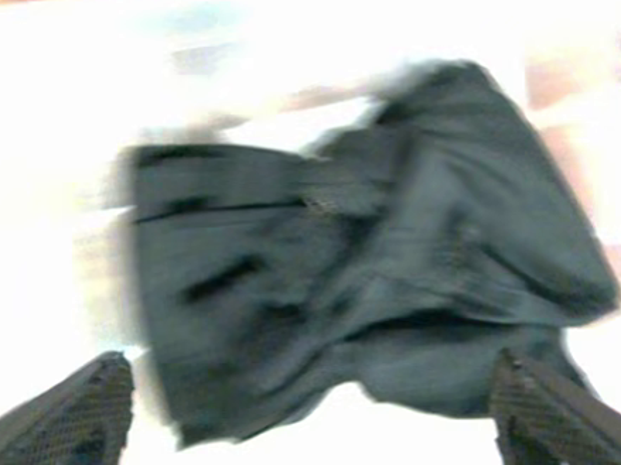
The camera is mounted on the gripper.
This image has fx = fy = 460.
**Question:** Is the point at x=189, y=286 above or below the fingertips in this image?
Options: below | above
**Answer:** above

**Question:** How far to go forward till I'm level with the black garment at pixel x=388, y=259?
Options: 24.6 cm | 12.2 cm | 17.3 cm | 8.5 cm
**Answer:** 17.3 cm

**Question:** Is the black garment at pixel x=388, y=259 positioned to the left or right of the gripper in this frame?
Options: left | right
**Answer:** right

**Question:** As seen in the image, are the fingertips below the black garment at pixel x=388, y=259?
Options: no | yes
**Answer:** yes

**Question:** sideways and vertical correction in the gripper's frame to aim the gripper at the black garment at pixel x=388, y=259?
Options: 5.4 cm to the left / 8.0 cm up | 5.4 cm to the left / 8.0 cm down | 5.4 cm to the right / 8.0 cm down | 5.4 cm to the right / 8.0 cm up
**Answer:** 5.4 cm to the right / 8.0 cm down

